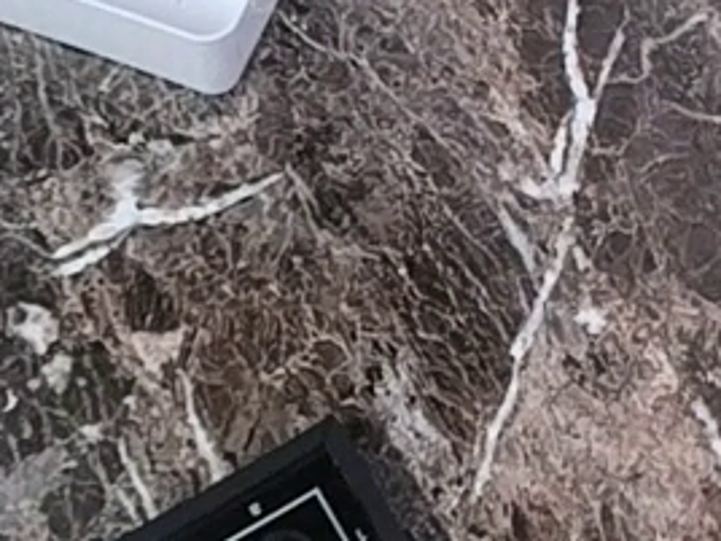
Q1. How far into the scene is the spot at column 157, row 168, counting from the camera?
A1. 26.5 centimetres

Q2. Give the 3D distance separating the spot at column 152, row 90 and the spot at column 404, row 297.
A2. 9.8 centimetres

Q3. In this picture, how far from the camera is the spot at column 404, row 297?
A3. 26.2 centimetres

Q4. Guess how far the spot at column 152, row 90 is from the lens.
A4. 27.2 centimetres

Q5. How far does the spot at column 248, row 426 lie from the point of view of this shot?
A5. 24.9 centimetres

